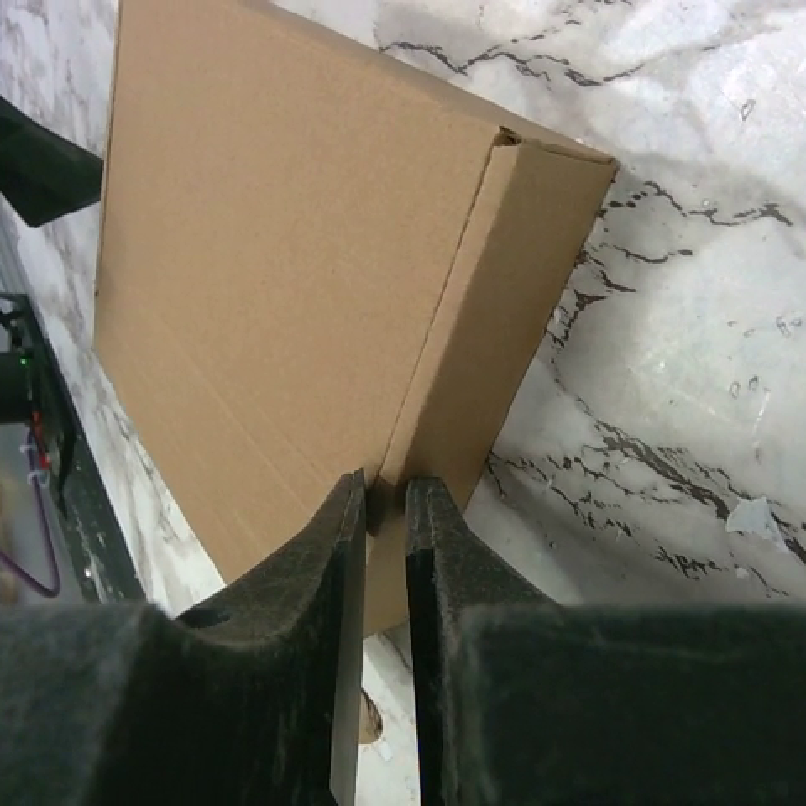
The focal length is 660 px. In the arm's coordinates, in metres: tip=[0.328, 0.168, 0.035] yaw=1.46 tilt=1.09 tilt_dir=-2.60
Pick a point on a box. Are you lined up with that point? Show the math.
Box: pixel (341, 239)
Spot straight below the gripper: (468, 473)
Error right in the image: about -0.009 m
Error up in the image: about 0.055 m
Image right, in the arm's axes = (cos(yaw), sin(yaw)) = (cos(1.46), sin(1.46)) = (0.111, 0.994)
Image up, in the arm's axes = (-sin(yaw), cos(yaw)) = (-0.994, 0.111)
Move = error right * image right + error up * image up = -0.009 * (0.111, 0.994) + 0.055 * (-0.994, 0.111) = (-0.056, -0.003) m
Goal = tip + move = (0.328, 0.168) + (-0.056, -0.003) = (0.272, 0.165) m
Length of the move = sqrt((-0.056)^2 + (-0.003)^2) = 0.056 m
Lined up (within 0.02 m)? 0.056 >= 0.02, so no
